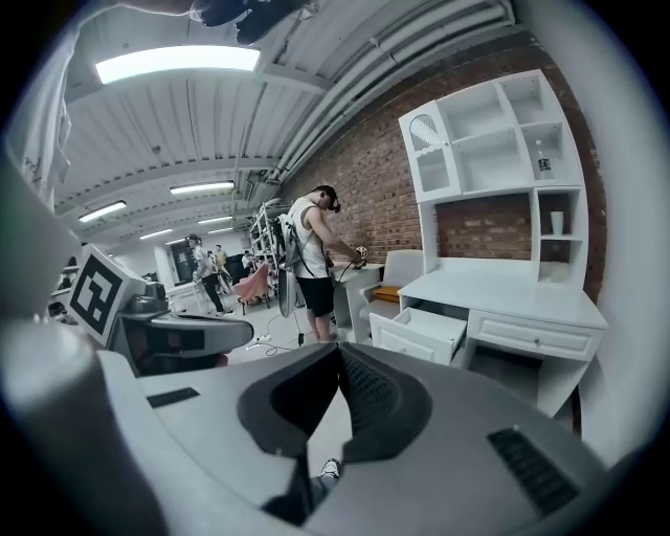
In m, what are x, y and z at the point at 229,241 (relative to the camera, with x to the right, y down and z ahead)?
(-3.467, -0.779, 4.522)

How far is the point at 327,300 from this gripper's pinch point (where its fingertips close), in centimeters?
126.5

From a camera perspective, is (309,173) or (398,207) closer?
(398,207)

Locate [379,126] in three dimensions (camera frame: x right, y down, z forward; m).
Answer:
(0.431, -1.435, 1.298)

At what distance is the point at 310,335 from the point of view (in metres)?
1.807

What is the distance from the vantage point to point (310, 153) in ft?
7.292

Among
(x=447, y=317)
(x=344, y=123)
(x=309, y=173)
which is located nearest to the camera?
(x=447, y=317)

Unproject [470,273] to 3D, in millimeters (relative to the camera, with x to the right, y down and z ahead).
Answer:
(887, 55, 879)

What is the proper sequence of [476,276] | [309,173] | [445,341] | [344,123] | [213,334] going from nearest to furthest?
[213,334], [445,341], [476,276], [344,123], [309,173]

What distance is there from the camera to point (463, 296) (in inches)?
24.84

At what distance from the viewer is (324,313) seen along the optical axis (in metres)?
1.358

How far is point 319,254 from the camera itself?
49.42 inches

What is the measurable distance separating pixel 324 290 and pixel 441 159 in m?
1.268

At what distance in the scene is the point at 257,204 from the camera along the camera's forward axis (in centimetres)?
450.2

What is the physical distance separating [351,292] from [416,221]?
0.880 metres

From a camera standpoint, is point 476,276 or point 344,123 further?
point 344,123

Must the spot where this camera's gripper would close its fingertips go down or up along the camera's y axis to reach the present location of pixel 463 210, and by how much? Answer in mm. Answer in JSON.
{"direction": "up", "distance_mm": 465}

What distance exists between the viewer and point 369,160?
5.025 ft

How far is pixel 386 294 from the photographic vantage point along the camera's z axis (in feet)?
4.643

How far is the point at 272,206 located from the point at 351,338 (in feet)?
8.945

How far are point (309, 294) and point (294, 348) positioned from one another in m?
0.758

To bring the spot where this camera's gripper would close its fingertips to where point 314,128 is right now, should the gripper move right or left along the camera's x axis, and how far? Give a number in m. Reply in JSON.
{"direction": "left", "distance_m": 0.287}

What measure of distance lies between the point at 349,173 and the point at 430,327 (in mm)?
1845

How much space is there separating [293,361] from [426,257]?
1.180m

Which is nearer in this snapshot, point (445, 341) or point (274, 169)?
point (445, 341)

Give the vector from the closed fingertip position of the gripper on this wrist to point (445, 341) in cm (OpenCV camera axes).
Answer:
(37.0, 20.4, 33.8)

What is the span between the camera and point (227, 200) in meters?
3.797
